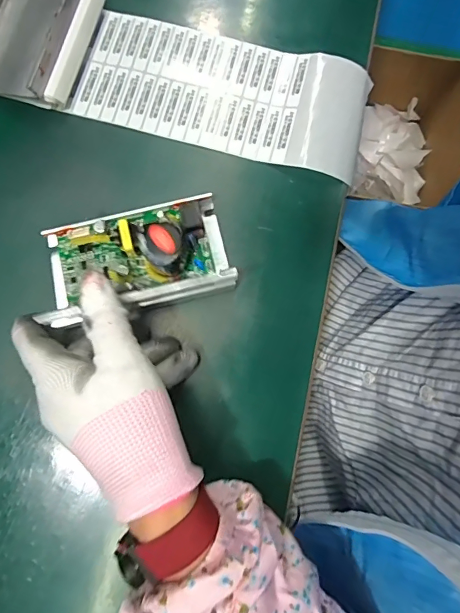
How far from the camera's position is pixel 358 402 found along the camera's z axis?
39.1 cm

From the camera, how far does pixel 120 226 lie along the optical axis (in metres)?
0.29

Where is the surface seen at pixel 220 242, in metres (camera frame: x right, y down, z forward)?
(-0.007, -0.050, 0.325)

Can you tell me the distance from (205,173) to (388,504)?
28.5 cm

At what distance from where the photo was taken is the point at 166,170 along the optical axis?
33.4cm

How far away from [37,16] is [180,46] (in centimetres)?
12.2

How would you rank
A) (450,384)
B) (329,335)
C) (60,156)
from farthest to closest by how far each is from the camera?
(329,335) → (60,156) → (450,384)

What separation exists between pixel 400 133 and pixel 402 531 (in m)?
0.95

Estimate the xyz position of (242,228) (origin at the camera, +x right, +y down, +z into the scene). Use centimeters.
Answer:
(0.9, -6.2, 32.8)

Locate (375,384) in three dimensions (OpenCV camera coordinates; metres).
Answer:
(0.120, 0.063, 0.367)

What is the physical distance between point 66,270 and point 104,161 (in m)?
0.10

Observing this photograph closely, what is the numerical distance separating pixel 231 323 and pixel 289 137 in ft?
0.51

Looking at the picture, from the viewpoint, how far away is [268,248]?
328 millimetres

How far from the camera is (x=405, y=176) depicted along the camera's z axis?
967mm

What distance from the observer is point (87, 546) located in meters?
0.30

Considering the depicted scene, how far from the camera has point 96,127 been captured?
334mm

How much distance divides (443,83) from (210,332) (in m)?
0.97

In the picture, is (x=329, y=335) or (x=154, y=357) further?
(x=329, y=335)

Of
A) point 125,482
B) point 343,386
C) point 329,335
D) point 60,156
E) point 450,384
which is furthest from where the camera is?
point 329,335

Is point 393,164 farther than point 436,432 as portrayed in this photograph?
Yes

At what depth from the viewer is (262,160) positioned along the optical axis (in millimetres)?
336

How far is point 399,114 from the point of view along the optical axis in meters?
1.03

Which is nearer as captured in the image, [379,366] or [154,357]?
[154,357]
